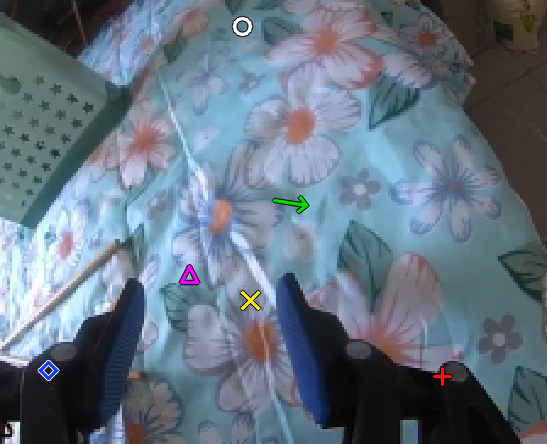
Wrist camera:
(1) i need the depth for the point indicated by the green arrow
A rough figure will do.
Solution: 0.15 meters
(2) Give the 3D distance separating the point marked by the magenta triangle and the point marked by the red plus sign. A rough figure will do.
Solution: 0.12 meters
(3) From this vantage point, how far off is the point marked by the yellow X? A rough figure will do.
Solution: 0.15 meters
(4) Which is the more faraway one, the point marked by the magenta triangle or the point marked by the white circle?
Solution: The point marked by the white circle
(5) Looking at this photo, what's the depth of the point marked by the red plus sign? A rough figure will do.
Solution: 0.07 meters
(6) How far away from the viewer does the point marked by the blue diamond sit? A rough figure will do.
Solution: 0.06 meters
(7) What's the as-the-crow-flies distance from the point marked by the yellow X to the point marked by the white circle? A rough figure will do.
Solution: 0.18 meters
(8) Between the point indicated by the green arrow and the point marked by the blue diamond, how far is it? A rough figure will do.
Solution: 0.12 meters
